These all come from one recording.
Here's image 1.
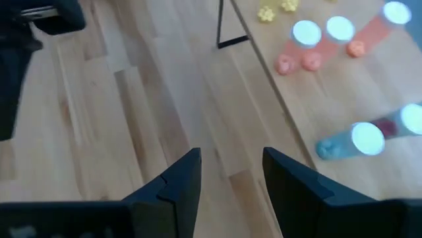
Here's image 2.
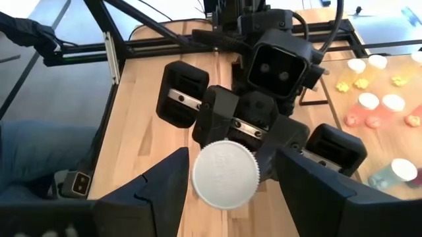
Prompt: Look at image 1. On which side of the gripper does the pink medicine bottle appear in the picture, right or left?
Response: Right.

